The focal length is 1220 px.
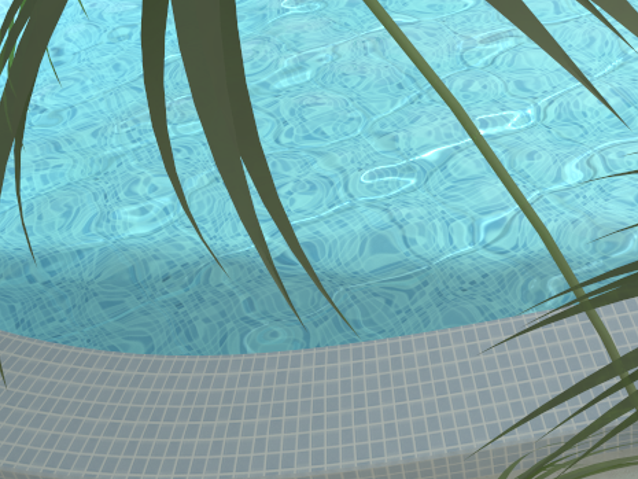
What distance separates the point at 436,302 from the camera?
3.14 metres

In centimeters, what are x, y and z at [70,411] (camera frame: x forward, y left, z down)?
(256, 51, 36)

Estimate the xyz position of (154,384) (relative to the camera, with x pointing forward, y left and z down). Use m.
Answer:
(2.58, 0.34, 0.31)

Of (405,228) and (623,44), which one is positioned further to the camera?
(623,44)

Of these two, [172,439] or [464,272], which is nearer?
[172,439]

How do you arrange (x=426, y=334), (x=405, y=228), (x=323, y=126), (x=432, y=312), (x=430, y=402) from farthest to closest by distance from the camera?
(x=323, y=126) → (x=405, y=228) → (x=432, y=312) → (x=426, y=334) → (x=430, y=402)

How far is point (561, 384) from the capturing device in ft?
7.79

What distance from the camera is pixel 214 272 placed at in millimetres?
3391

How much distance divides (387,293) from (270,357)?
0.69 metres

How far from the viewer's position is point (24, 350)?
274cm

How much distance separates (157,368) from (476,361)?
2.24 ft

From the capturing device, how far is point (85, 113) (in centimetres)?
418

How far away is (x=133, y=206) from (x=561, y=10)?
165cm

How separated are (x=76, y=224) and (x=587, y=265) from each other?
4.99 ft

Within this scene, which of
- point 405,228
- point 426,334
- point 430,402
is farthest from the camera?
point 405,228

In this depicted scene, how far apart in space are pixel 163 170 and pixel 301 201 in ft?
1.65

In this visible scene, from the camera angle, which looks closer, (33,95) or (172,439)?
(172,439)

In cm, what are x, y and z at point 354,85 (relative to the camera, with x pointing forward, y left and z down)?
(404, -12, -51)

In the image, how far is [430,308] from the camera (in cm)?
312

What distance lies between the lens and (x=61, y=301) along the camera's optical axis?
3.40 metres

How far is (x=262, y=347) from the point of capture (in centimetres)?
311

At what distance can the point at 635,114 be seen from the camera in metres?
3.65

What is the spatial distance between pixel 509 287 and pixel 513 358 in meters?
0.70
